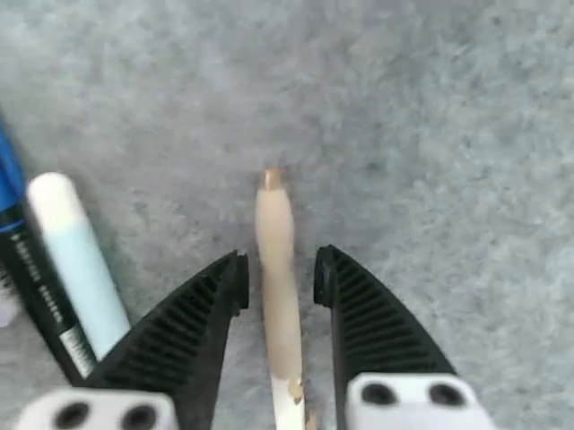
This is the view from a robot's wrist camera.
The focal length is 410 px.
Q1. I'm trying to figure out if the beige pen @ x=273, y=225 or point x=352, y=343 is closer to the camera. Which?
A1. point x=352, y=343

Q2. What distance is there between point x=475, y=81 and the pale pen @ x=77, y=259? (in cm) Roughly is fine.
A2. 12

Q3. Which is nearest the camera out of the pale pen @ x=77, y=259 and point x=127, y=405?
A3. point x=127, y=405

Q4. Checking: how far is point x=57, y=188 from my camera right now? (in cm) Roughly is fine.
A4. 11

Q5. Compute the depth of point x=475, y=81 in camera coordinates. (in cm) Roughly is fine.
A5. 11

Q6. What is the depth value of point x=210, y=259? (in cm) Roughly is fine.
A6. 12

